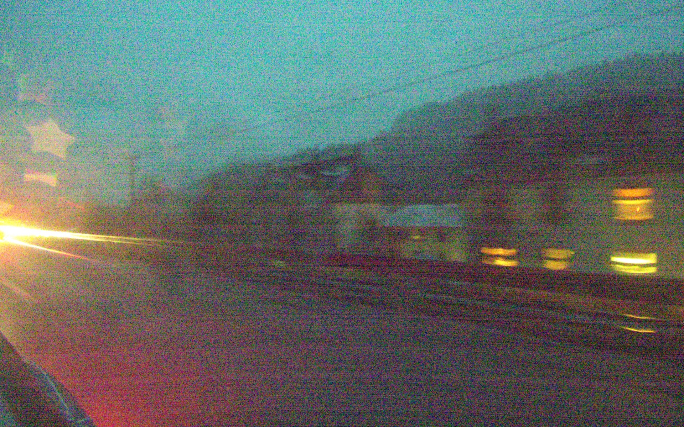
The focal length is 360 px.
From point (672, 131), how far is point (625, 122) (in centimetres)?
202

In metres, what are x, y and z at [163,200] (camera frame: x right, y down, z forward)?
(-20.94, -1.37, 42.99)

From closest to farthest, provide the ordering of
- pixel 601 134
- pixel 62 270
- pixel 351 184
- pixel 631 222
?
1. pixel 62 270
2. pixel 631 222
3. pixel 601 134
4. pixel 351 184

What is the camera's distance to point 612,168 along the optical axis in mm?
18255

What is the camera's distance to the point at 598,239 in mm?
18691

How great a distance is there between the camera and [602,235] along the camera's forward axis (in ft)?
61.0

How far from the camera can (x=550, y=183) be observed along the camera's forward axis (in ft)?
66.1

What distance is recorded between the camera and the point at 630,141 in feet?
58.7

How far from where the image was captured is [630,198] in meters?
18.0

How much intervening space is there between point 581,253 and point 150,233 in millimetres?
42979

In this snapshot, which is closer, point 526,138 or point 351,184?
point 526,138

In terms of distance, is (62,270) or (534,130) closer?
(62,270)

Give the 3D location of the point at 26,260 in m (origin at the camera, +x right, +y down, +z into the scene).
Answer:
(-12.29, 1.85, 14.10)

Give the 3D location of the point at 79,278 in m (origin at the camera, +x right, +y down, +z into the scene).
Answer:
(-6.72, 1.67, 9.30)

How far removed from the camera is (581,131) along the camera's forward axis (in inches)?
812

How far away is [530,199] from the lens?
2084 centimetres

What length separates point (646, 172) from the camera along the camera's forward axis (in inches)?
683

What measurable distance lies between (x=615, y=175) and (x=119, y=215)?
201 ft

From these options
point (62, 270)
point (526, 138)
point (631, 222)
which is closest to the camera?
point (62, 270)

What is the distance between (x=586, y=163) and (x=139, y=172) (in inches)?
1153

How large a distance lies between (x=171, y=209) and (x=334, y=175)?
19886mm

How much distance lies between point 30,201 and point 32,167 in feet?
221
